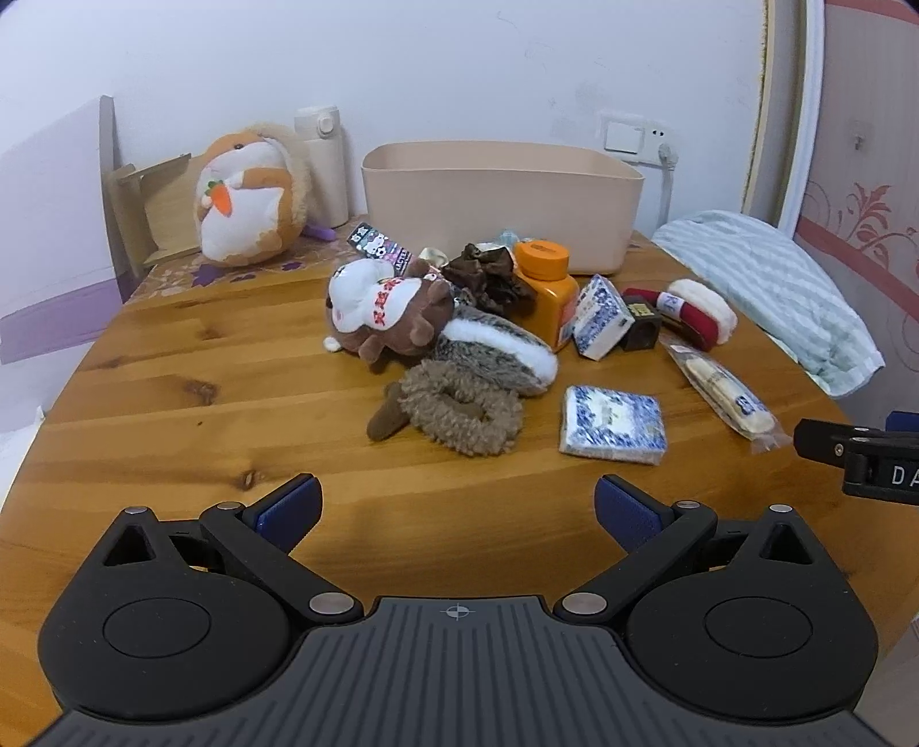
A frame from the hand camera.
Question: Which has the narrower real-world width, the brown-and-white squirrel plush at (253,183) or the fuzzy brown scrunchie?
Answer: fuzzy brown scrunchie

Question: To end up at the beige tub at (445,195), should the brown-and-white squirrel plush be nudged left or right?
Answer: right

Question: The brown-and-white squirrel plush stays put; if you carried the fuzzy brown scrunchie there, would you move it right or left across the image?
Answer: left

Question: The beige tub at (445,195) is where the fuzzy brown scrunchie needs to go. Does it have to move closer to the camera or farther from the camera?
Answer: farther

